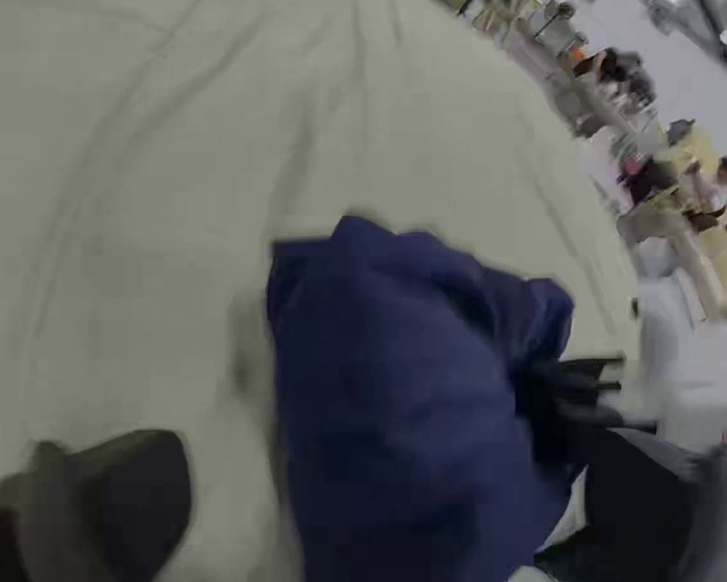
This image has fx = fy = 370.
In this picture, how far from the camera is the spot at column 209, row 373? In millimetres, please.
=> I'd say 165 mm.
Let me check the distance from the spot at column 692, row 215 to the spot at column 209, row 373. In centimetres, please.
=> Estimated: 397.0 cm.
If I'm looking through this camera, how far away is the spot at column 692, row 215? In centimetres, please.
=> Around 245.1 cm.
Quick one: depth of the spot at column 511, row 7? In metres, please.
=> The depth is 2.318 m.
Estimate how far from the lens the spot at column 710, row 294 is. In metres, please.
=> 1.840 m from the camera.
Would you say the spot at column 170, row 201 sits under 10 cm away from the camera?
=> Nope.
